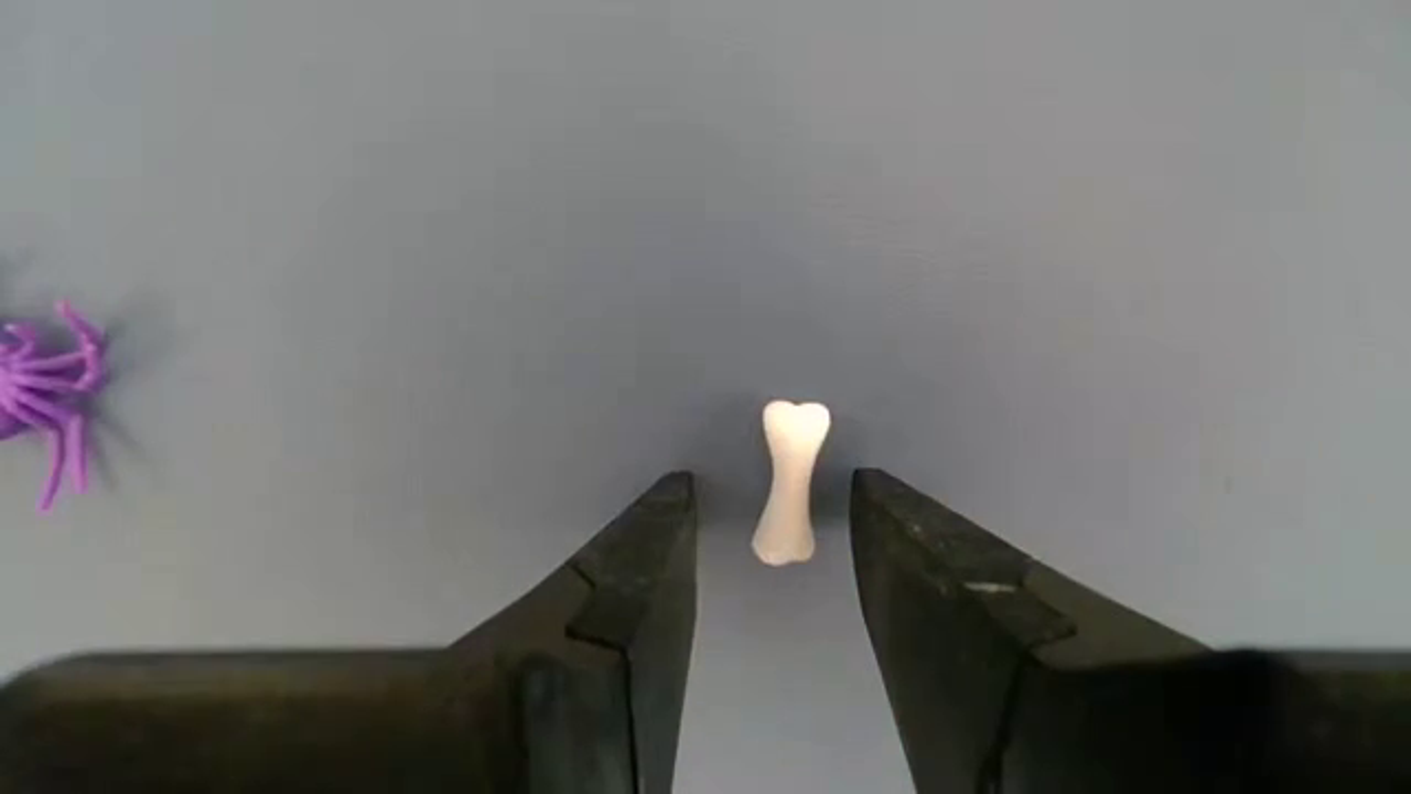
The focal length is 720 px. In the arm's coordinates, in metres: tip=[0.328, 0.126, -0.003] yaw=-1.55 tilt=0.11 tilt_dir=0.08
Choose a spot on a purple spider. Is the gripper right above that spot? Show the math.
Purple spider: at (45, 398)
Spot straight below the gripper: (772, 520)
Offset right in the picture ≈ -0.103 m
Offset up in the picture ≈ 0.020 m
Picture right, in the arm's axes = (cos(yaw), sin(yaw)) = (cos(-1.55), sin(-1.55)) = (0.021, -1.000)
Picture up, in the arm's axes = (-sin(yaw), cos(yaw)) = (1.000, 0.021)
Move = offset right × picture right + offset up × picture up = -0.103 × (0.021, -1.000) + 0.020 × (1.000, 0.021) = (0.018, 0.103) m
New position = tip + move = (0.328, 0.126) + (0.018, 0.103) = (0.346, 0.229) m
Length of the move = √(0.018² + 0.103²) = 0.105 m
Lined up (within 0.02 m)? 0.105 ≥ 0.02, so no
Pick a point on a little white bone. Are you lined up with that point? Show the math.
Little white bone: at (788, 479)
Spot straight below the gripper: (772, 520)
Offset right in the picture ≈ 0.002 m
Offset up in the picture ≈ 0.007 m
Picture right, in the arm's axes = (cos(yaw), sin(yaw)) = (cos(-1.55), sin(-1.55)) = (0.021, -1.000)
Picture up, in the arm's axes = (-sin(yaw), cos(yaw)) = (1.000, 0.021)
Move = offset right × picture right + offset up × picture up = 0.002 × (0.021, -1.000) + 0.007 × (1.000, 0.021) = (0.007, -0.002) m
New position = tip + move = (0.328, 0.126) + (0.007, -0.002) = (0.335, 0.124) m
Length of the move = √(0.007² + (-0.002)²) = 0.007 m
Lined up (within 0.02 m)? 0.007 < 0.02, so yes
